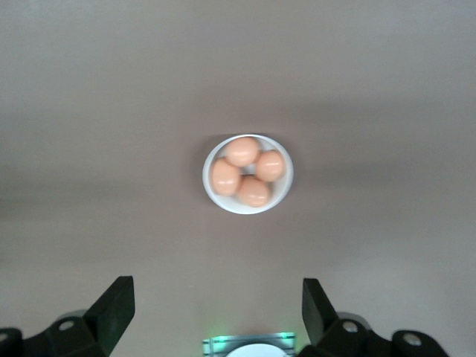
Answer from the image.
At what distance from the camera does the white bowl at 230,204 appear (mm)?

411mm

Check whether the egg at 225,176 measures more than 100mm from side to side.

no

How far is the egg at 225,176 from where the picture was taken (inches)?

15.2in

